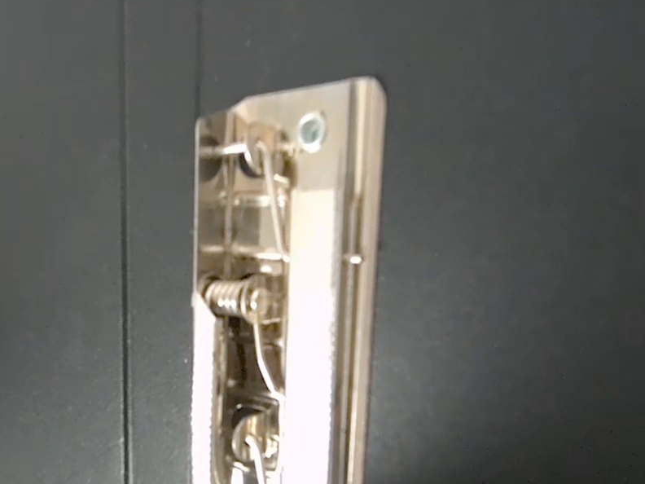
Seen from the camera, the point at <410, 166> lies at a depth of 0.092 m.
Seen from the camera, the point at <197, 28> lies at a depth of 0.108 m.
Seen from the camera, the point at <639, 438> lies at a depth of 0.080 m.
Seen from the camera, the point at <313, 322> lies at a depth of 0.094 m.
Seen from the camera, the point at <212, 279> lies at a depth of 0.100 m.
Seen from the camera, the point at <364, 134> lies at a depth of 0.094 m.
